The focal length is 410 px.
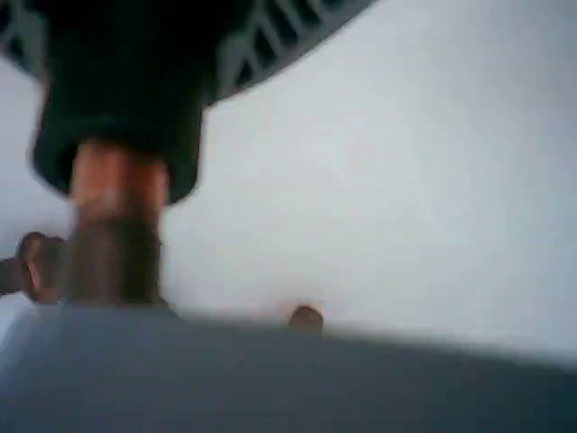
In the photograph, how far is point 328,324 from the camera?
0.758 feet

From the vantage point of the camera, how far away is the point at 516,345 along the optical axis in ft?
0.77

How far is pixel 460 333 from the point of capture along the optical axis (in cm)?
23.5

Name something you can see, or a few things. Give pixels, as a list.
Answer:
- black sleeve (118, 108)
